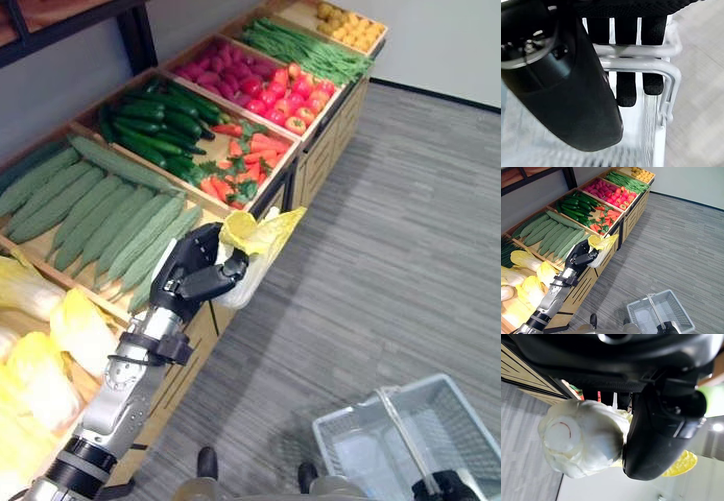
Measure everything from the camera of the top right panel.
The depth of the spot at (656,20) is 109mm.
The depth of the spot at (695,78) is 649mm.
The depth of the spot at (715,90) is 624mm.
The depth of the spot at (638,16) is 72mm.
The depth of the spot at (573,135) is 80mm.
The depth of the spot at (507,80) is 60mm.
